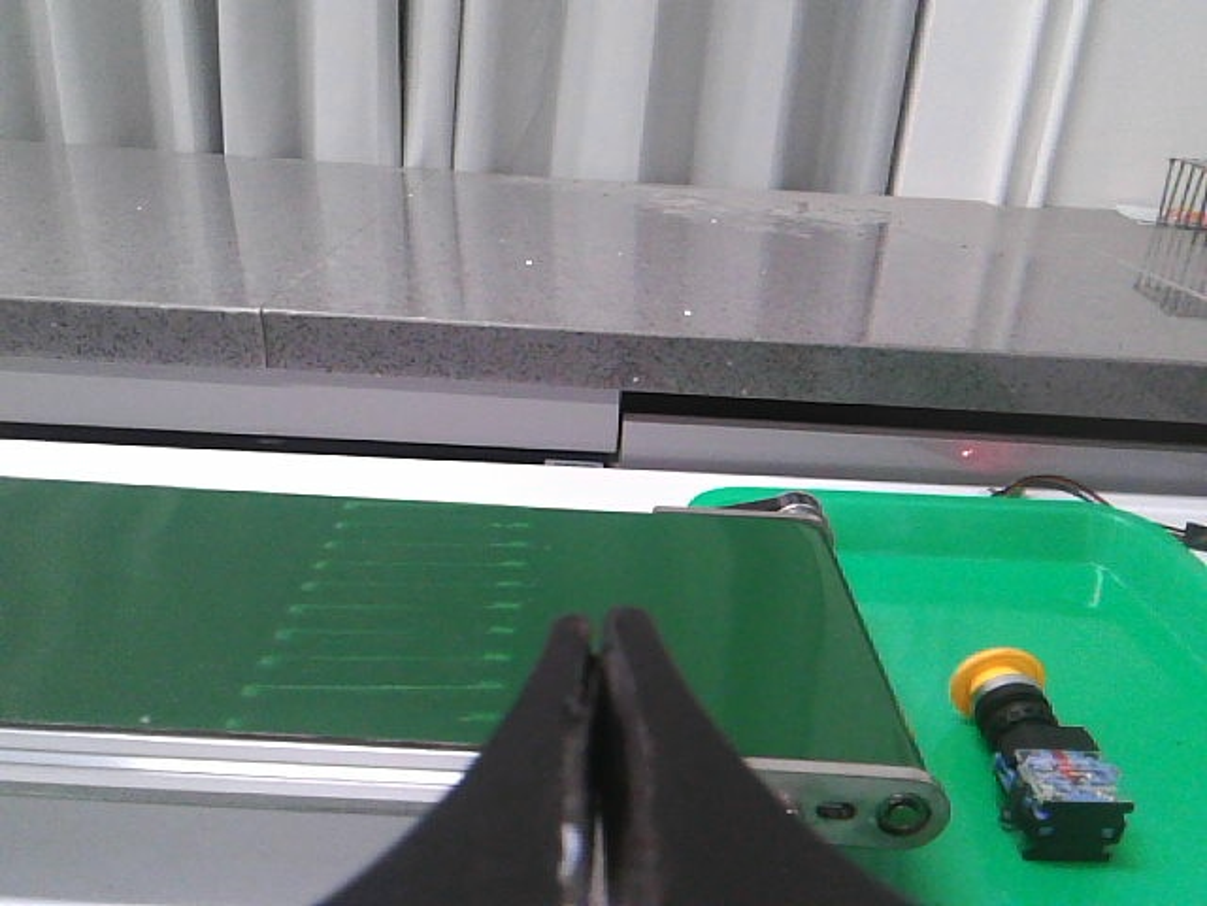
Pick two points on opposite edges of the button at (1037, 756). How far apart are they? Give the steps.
Actual span ≈ 3.8 cm
Edges: (996, 784), (1081, 728)
Span in pixels = √((1081 - 996)² + (784 - 728)²) = 102 px
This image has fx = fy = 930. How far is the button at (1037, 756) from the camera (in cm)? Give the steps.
Depth = focal length × actual span / span in pixels = 930 × 3.8 / 102 = 34.6 cm
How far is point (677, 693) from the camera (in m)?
0.091
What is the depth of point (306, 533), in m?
0.380
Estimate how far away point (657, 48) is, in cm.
105.7
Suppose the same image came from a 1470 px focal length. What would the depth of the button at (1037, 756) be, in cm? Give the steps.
Depth = focal length × actual span / span in pixels = 1470 × 3.8 / 102 = 54.8 cm
